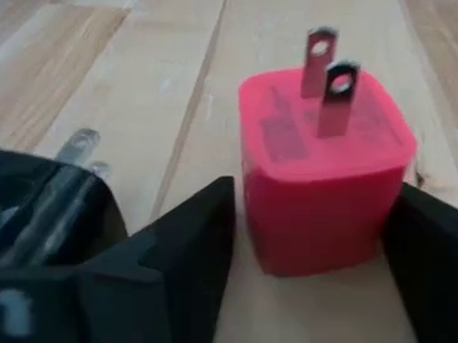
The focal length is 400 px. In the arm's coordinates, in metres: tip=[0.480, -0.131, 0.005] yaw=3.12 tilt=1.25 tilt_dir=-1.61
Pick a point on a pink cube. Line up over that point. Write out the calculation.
Pink cube: pixel (322, 170)
Where the gripper would land: (309, 194)
Offset right in the image ≈ -0.003 m
Offset up in the image ≈ -0.022 m, after correcting for the viewing angle (in raw pixels, the point is above the landing spot)
Image right, in the arm's axes = (cos(yaw), sin(yaw)) = (cos(3.12), sin(3.12)) = (-1.000, 0.022)
Image up, in the arm's axes = (-sin(yaw), cos(yaw)) = (-0.022, -1.000)
Move = offset right · image right + offset up · image up = -0.003 · (-1.000, 0.022) + (-0.022) · (-0.022, -1.000) = (0.003, 0.022) m
New position = tip + move = (0.480, -0.131) + (0.003, 0.022) = (0.483, -0.109) m
Length of the move = √(0.003² + 0.022²) = 0.022 m
Lined up to begin with (within 0.02 m)? 0.022 ≥ 0.02, so no
